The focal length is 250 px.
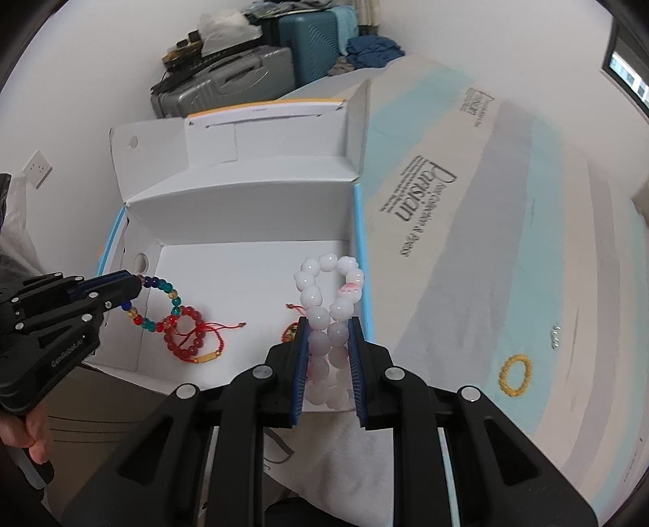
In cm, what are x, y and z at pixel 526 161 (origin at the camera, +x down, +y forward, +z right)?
(-29.8, 51.5, 57.1)

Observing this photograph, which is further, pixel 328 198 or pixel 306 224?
pixel 306 224

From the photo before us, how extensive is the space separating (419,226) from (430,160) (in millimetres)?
203

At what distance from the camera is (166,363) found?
28.1cm

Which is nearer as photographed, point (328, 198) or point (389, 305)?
point (328, 198)

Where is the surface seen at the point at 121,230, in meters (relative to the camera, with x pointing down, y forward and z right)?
(-0.047, 0.261, -0.296)

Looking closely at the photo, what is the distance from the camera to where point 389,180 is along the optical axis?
0.447 metres

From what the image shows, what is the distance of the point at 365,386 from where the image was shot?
0.236 feet

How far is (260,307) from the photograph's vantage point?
32.3 cm

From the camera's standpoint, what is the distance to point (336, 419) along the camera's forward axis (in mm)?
258

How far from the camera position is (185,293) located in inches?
13.01

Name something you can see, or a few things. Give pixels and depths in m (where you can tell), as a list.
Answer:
- bedding [527,243]: 0.386 m
- yellow bead bracelet [515,375]

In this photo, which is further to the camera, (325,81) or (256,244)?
(325,81)

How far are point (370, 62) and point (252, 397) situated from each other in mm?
1082

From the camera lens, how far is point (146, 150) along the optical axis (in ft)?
0.984

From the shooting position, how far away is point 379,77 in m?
0.703

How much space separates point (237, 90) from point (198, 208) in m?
0.512

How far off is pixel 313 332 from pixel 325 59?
1.006 metres
